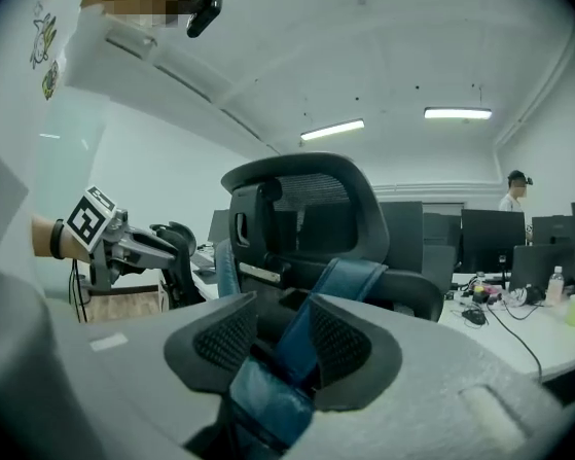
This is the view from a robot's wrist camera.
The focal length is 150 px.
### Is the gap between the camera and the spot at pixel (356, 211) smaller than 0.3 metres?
yes

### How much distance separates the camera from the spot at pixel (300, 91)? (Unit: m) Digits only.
1.951

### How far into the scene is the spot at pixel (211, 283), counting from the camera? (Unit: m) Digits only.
0.719

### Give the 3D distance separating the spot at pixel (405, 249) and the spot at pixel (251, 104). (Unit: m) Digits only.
3.139

